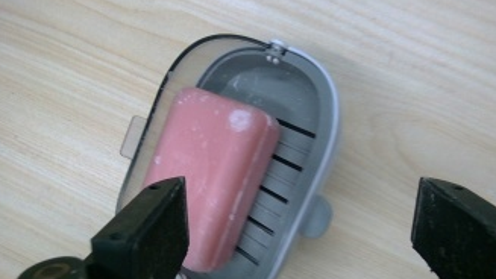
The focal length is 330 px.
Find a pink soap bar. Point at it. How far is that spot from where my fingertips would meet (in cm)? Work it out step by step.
Where the fingertips would meet: at (298, 196), depth ≈ 11.2 cm
Pink soap bar: at (220, 135), depth ≈ 16.1 cm
Ahead = object depth − fingertip depth = 16.1 − 11.2 = 4.9 cm
Right of the fingertips ≈ -3.4 cm
Down from the fingertips ≈ -2.7 cm
Straight-line distance = √(ahead² + right² + down²) = √(4.9² + (-3.4)² + (-2.7)²) = 6.5 cm
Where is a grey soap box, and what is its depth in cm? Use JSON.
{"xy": [260, 73], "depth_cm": 17.2}
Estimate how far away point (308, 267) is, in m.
0.207
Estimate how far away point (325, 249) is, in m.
0.205
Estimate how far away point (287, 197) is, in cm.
16.5
